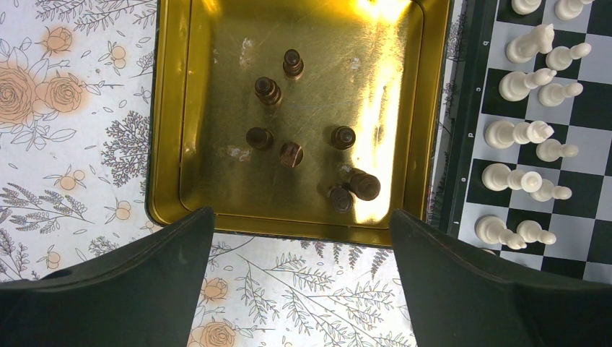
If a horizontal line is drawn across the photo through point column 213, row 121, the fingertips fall below it.
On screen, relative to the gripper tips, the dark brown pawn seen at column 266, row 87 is higher.
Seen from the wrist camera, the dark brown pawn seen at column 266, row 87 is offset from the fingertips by 0.9in to the left.
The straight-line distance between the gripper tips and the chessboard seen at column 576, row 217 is 8.2in.
